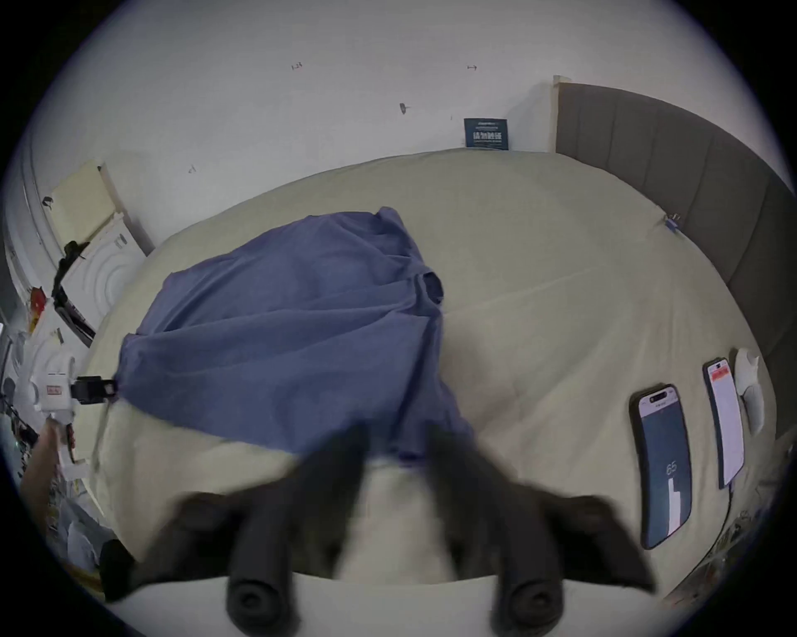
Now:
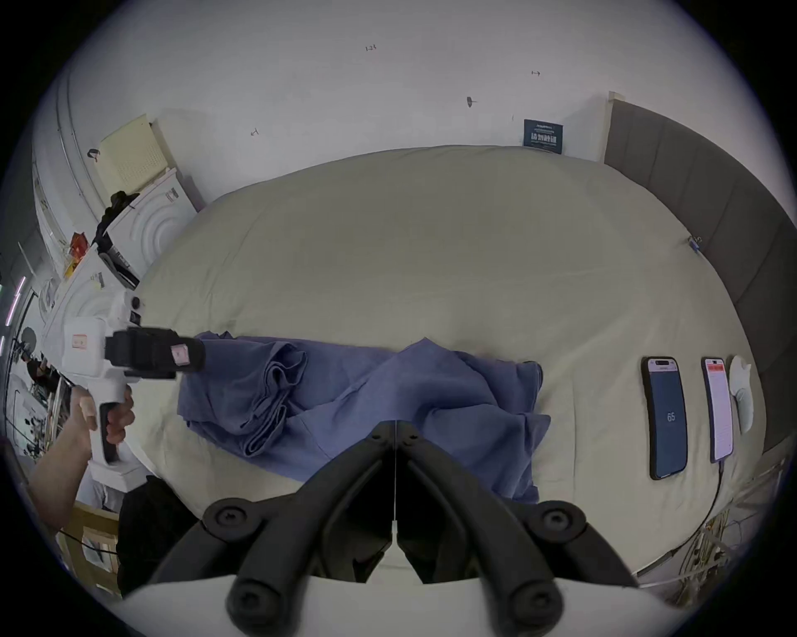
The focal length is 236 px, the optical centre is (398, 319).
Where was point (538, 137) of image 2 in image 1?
[481, 135]
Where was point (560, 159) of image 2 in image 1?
[507, 155]
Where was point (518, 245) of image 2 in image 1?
[447, 265]
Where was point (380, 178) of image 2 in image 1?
[303, 205]
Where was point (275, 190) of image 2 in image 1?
[209, 229]
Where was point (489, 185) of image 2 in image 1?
[419, 194]
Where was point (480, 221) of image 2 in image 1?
hidden
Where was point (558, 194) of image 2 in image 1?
[502, 192]
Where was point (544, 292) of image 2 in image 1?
[482, 329]
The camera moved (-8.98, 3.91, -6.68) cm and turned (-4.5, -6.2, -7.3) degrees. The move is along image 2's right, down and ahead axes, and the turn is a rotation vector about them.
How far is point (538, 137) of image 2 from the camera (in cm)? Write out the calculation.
Match in image 1: (481, 135)
Lens distortion: too large to triangulate
Estimated depth ≈ 65.7 cm
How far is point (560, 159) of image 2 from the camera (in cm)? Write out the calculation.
Match in image 1: (507, 155)
Lens distortion: too large to triangulate
Estimated depth ≈ 57.4 cm
